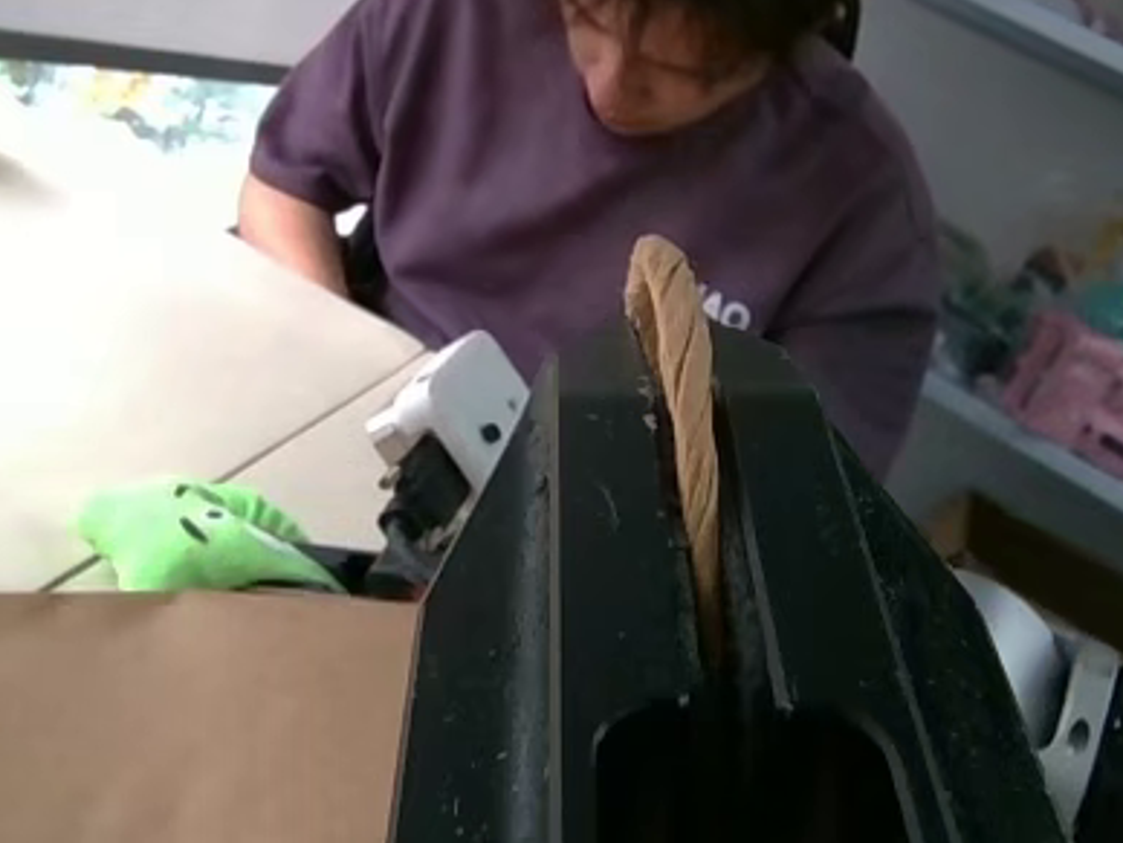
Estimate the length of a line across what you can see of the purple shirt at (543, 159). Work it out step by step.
Physical size ≈ 56.0 cm
Edge pixels: (291, 78), (935, 286)
Apparent size = √((935 − 291)² + (286 − 78)²) = 677 px
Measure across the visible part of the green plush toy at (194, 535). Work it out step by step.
Physical size ≈ 7.4 cm
Edge pixels: (85, 535), (302, 535)
Apparent size = 302 − 85 = 217 px
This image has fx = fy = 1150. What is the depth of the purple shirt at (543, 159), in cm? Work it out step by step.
Distance from the camera = focal length × physical size / apparent size = 1150 × 56.0 / 677 = 95.1 cm
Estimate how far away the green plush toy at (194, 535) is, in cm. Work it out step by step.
Distance from the camera = focal length × physical size / apparent size = 1150 × 7.4 / 217 = 39.2 cm
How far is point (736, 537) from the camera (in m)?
0.067
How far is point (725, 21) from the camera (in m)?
0.696
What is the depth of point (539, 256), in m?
0.922
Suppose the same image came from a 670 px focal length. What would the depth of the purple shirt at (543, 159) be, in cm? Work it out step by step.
Distance from the camera = focal length × physical size / apparent size = 670 × 56.0 / 677 = 55.4 cm
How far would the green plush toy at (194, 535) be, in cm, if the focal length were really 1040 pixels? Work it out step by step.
Distance from the camera = focal length × physical size / apparent size = 1040 × 7.4 / 217 = 35.5 cm
